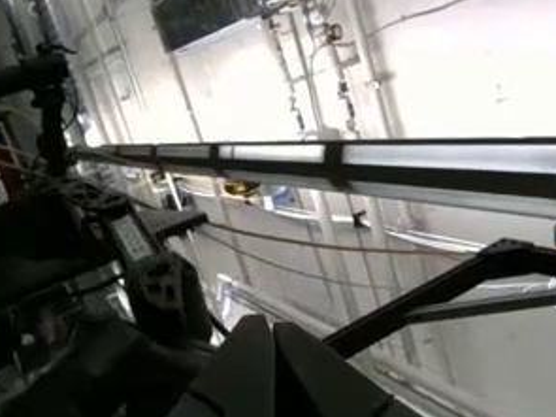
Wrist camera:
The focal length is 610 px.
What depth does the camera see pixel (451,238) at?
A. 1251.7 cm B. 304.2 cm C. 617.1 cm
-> B
